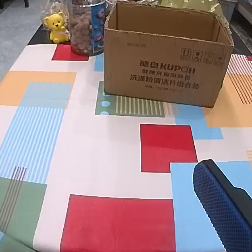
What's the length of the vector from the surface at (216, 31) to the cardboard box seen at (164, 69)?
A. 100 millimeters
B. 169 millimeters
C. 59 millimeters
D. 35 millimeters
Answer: B. 169 millimeters
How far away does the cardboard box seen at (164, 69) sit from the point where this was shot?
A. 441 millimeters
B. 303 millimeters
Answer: A. 441 millimeters
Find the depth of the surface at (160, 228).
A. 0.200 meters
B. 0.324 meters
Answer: B. 0.324 meters
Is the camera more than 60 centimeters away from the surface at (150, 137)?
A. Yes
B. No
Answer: B. No
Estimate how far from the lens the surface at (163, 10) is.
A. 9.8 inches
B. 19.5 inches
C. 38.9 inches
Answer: B. 19.5 inches
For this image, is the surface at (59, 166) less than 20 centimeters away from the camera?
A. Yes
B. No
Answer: B. No
